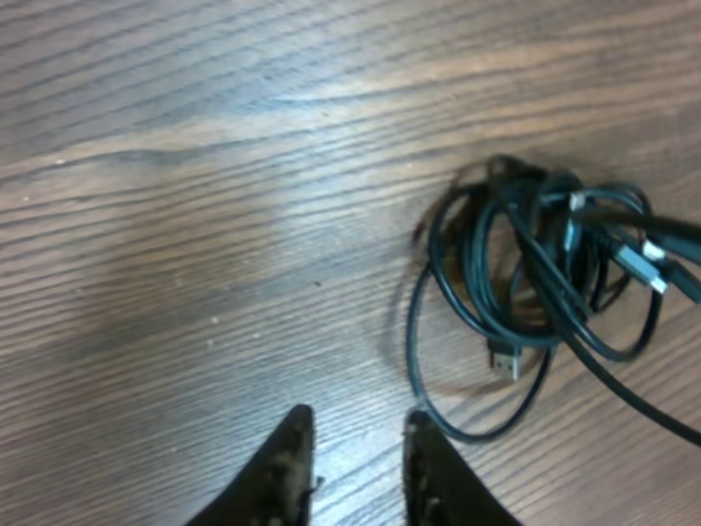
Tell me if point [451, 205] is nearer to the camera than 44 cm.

yes

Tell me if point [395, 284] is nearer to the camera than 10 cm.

no

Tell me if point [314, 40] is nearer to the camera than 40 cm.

yes

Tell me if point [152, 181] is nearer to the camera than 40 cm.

yes

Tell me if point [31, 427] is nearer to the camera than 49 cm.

yes

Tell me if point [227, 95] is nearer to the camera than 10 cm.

no

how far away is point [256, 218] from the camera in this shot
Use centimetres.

21.0 cm

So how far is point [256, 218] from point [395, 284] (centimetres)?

7.2 cm

